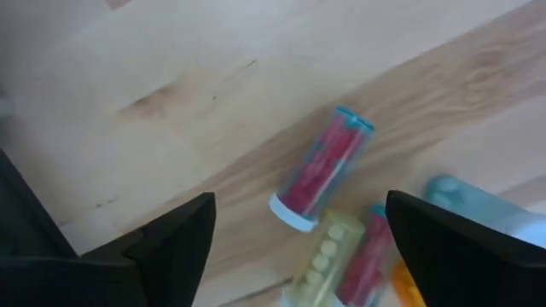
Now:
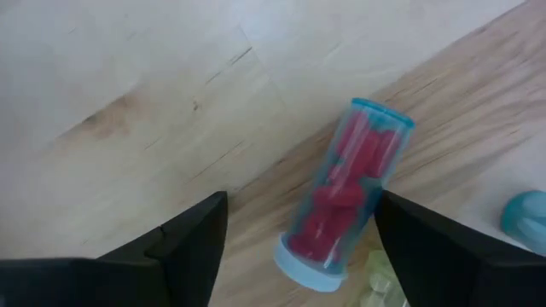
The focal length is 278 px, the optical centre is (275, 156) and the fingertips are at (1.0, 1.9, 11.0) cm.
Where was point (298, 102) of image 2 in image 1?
[287, 99]
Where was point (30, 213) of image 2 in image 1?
[91, 166]
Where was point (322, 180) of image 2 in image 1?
[308, 160]
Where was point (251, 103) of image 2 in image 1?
[253, 97]
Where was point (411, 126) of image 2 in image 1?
[371, 129]
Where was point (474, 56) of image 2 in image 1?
[409, 77]
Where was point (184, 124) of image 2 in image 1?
[205, 110]
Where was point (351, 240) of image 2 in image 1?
[323, 201]
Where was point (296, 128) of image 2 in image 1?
[285, 117]
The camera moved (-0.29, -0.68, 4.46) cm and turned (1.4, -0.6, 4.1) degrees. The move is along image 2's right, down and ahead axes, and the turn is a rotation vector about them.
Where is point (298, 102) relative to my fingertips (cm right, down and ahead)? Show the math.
Same point in image 1: (287, 99)
Lens distortion: small
With the camera's turn undone = (287, 99) rotated by (-1.4, 0.6, -4.1) degrees = (286, 105)
Shift in x = 286 − 298 = -12 px
Pixels from centre = 286 − 275 = 11 px
Depth = (focal length × move right − pixels from centre × move ahead) ÷ shift = (278 × (-0.29) − 11 × 4.46) ÷ (-12) = (-80.62 − 49.06) ÷ (-12) = -129.68 ÷ (-12) = 10.8 cm
Right of the camera = (x − centre x) × depth ÷ focal length = (298 − 275) × 10.8 ÷ 278 = 0.9 cm
Down from the camera = (y − centre y) × depth ÷ focal length = (102 − 156) × 10.8 ÷ 278 = -2.1 cm
From the fingertips = (right, down, depth) − fingertips = (0.9, -2.1, 10.8) − (1.0, 1.9, 11.0) = (-0.1, -4.0, -0.2) cm
Between the fingers? no
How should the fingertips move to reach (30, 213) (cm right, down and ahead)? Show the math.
Same point in image 1: (91, 166)
Lens distortion: small
With the camera's turn undone = (91, 166) rotated by (-1.4, 0.6, -4.1) degrees = (96, 186)
Shift in x = 96 − 30 = 66 px
Pixels from centre = 96 − 275 = -179 px
Depth = (focal length × move right − pixels from centre × move ahead) ÷ shift = (278 × (-0.29) − (-179) × 4.46) ÷ 66 = (-80.62 − (-798.34)) ÷ 66 = 717.72 ÷ 66 = 10.9 cm
Right of the camera ≈ -9.8 cm
Down from the camera ≈ 2.3 cm
From the fingertips = (right, down, depth) − fingertips = (-9.8, 2.3, 10.9) − (1.0, 1.9, 11.0) = (-10.8, 0.4, -0.1) cm
Between the fingers? no
